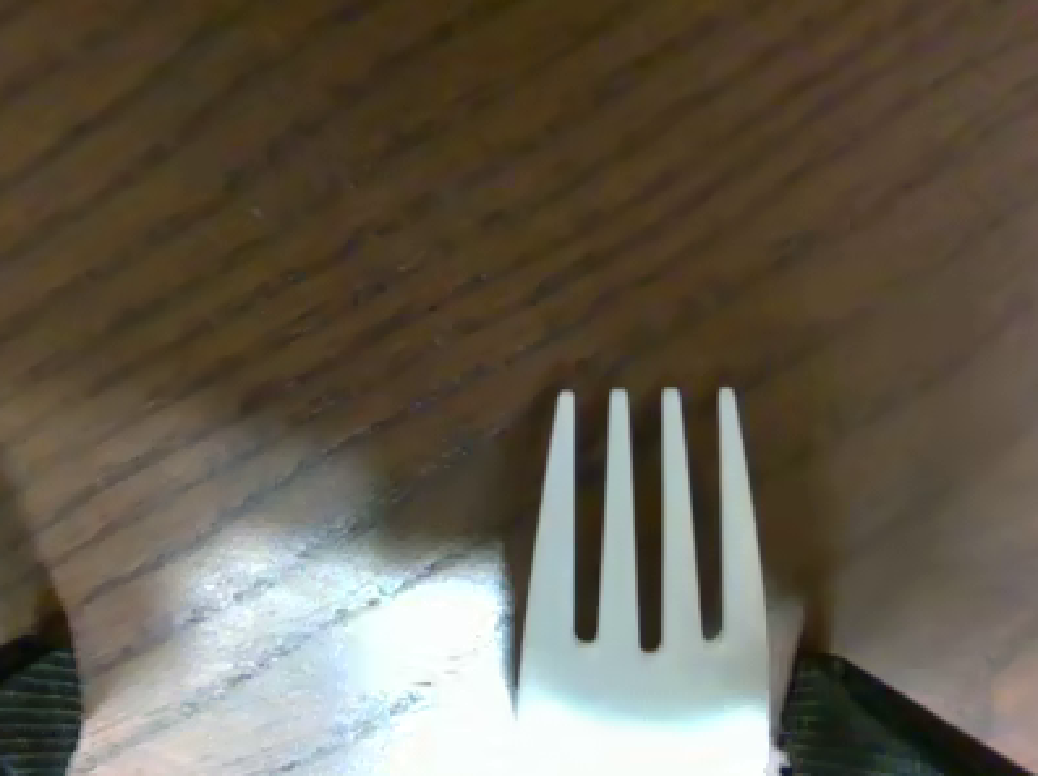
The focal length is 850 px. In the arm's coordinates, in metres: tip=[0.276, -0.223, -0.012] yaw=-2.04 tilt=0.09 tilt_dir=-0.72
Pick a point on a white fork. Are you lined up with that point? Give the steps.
White fork: pixel (644, 722)
Where the gripper would land: (421, 705)
Gap right in the picture ≈ 0.024 m
Gap up in the picture ≈ 0.001 m
Picture right, in the arm's axes = (cos(yaw), sin(yaw)) = (cos(-2.04), sin(-2.04)) = (-0.452, -0.892)
Picture up, in the arm's axes = (-sin(yaw), cos(yaw)) = (0.892, -0.452)
Move = gap right × picture right + gap up × picture up = 0.024 × (-0.452, -0.892) + 0.001 × (0.892, -0.452) = (-0.010, -0.022) m
New position = tip + move = (0.276, -0.223) + (-0.010, -0.022) = (0.266, -0.245) m
Length of the move = √((-0.010)² + (-0.022)²) = 0.024 m
Lined up (within 0.02 m)? 0.024 ≥ 0.02, so no
